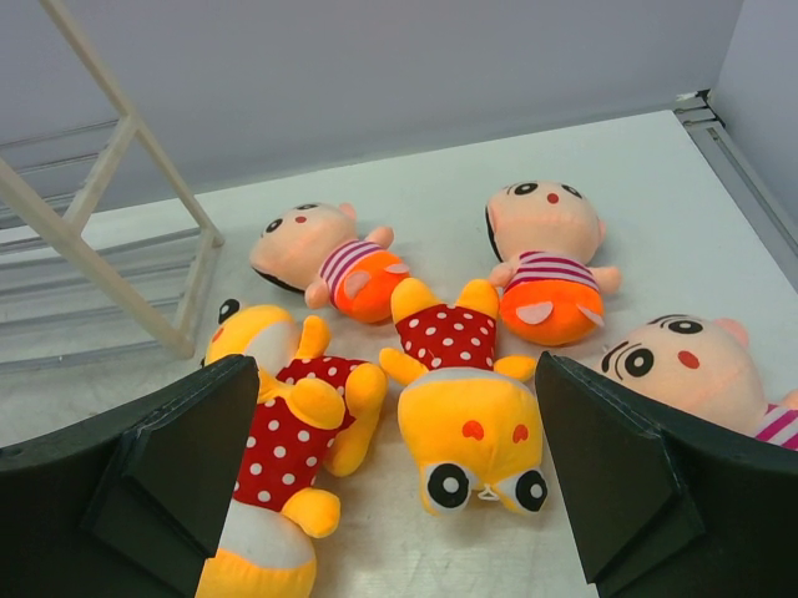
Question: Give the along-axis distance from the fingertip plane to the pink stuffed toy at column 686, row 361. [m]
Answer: 0.094

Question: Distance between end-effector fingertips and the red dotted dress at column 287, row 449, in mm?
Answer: 229

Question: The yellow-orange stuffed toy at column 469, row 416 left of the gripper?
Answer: No.

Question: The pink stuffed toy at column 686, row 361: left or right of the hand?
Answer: right

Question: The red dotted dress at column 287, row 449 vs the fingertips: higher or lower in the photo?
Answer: Lower.

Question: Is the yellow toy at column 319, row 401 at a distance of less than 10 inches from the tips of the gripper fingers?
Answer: Yes.

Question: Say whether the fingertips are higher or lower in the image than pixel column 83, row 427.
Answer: Higher.

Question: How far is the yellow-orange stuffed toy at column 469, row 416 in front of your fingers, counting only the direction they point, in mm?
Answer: 74

